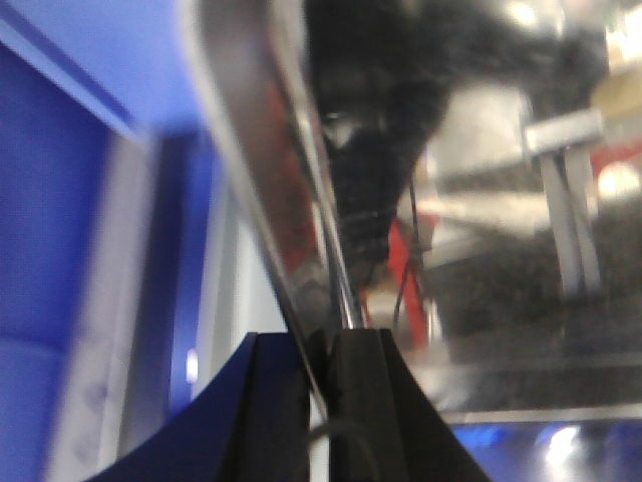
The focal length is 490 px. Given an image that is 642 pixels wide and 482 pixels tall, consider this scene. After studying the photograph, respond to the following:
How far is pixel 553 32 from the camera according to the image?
0.326 m

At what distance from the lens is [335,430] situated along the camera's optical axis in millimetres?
74

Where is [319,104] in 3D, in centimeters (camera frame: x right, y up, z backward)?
(0.5, 6.0, -26.2)

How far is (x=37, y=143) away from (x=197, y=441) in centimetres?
28.2

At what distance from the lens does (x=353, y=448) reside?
70mm

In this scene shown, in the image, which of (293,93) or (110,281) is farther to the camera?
(110,281)

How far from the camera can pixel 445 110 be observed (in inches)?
12.18

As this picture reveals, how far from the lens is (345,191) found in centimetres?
29.5

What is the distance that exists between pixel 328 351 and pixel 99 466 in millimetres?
235

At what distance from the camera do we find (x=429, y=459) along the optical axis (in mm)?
67

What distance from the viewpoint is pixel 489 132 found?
0.342 metres

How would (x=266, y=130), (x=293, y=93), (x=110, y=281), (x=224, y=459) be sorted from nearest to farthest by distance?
(x=224, y=459)
(x=266, y=130)
(x=293, y=93)
(x=110, y=281)

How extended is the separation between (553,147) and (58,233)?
0.338 meters

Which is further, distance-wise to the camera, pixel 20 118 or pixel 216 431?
pixel 20 118

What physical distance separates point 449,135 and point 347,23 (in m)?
0.118

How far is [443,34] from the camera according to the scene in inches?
11.12

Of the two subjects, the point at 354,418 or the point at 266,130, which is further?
the point at 266,130

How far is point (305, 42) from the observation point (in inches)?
9.65

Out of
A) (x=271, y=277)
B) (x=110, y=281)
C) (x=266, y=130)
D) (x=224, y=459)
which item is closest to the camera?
(x=224, y=459)

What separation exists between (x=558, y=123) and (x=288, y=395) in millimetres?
324

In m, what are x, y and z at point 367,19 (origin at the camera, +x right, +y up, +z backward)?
(0.030, 0.104, -0.259)

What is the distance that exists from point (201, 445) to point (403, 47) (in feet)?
0.820

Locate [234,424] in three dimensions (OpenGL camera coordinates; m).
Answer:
(-0.011, -0.030, -0.072)
